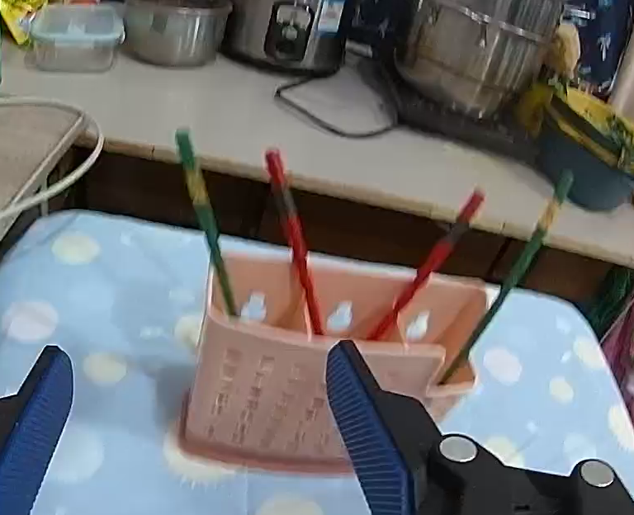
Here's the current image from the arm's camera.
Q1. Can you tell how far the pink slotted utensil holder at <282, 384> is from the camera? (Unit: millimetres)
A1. Estimated at 286 mm.

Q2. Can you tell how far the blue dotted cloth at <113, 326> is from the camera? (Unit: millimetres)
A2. Estimated at 402 mm.

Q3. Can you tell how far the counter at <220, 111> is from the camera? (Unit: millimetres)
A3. Estimated at 686 mm.

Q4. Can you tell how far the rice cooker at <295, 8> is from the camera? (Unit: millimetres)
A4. Estimated at 759 mm.

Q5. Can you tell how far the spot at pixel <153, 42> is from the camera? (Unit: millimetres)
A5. Estimated at 731 mm.

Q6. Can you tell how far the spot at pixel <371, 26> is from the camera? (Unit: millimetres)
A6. Estimated at 1072 mm.

